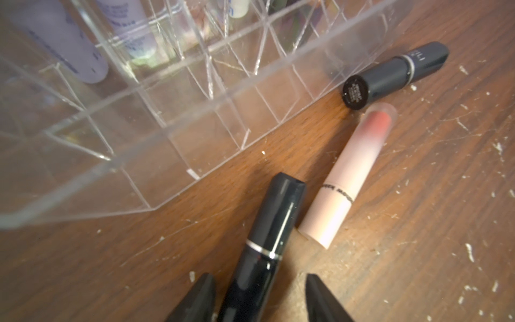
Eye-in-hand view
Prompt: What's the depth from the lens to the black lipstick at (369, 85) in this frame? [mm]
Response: It's roughly 117 mm from the lens.

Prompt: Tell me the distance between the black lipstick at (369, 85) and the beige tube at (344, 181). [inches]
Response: My estimate is 2.5 in.

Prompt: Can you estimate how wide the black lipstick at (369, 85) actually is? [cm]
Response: Close to 2.0 cm.

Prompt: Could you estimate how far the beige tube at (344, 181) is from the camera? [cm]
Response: 10.5 cm, roughly.

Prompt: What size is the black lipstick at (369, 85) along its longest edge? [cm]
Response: Maybe 8.5 cm.

